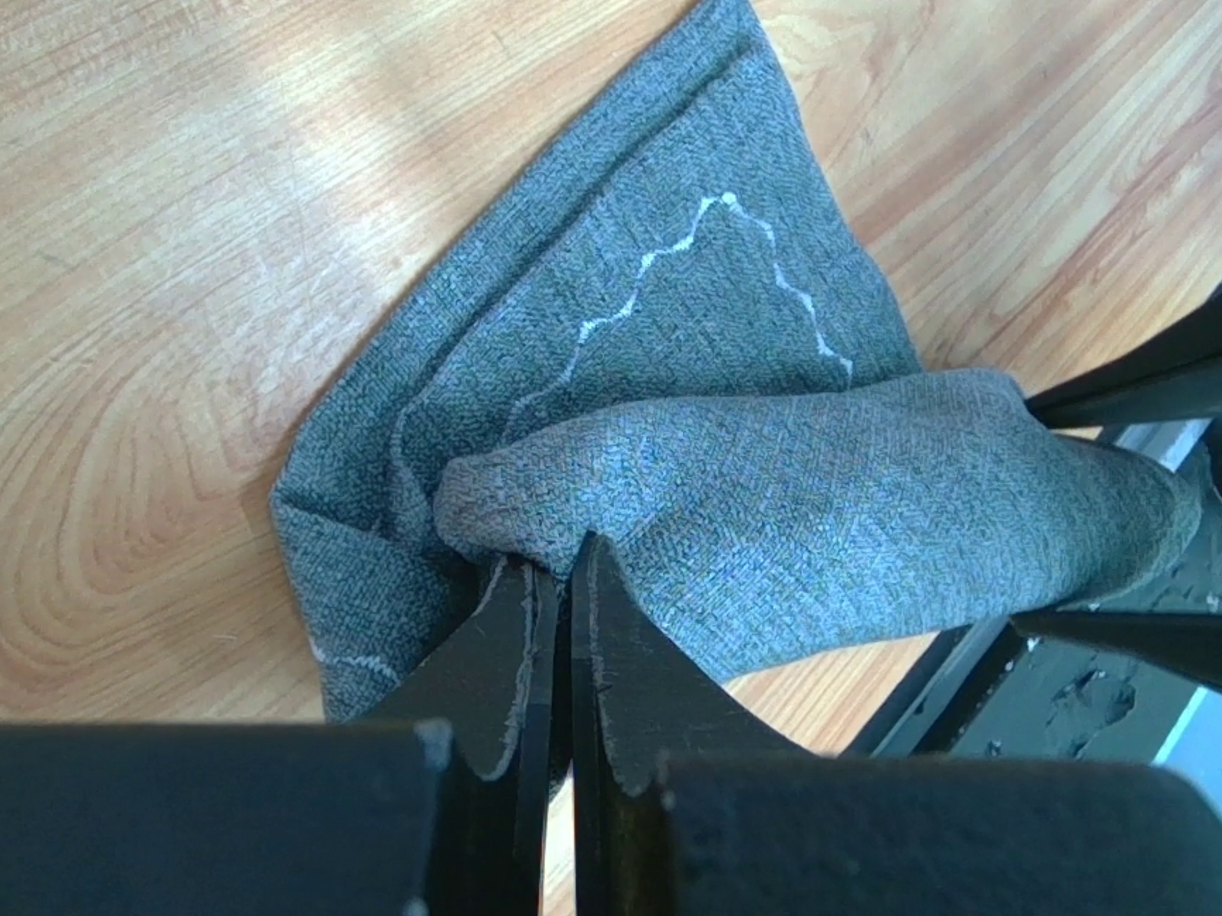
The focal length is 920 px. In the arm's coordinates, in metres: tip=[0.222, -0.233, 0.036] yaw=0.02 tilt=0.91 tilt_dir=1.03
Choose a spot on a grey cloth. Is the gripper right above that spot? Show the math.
Grey cloth: pixel (642, 380)
Going straight down, the gripper lands at: (475, 523)
Gap right in the picture ≈ 0.039 m
Gap up in the picture ≈ 0.026 m
Picture right, in the arm's axes = (cos(yaw), sin(yaw)) = (cos(0.02), sin(0.02)) = (1.000, 0.020)
Picture up, in the arm's axes = (-sin(yaw), cos(yaw)) = (-0.020, 1.000)
Move = gap right · picture right + gap up · picture up = 0.039 · (1.000, 0.020) + 0.026 · (-0.020, 1.000) = (0.038, 0.027) m
New position = tip + move = (0.222, -0.233) + (0.038, 0.027) = (0.260, -0.206) m
Distance to move = √(0.038² + 0.027²) = 0.047 m
Lined up (within 0.02 m)? 0.047 ≥ 0.02, so no
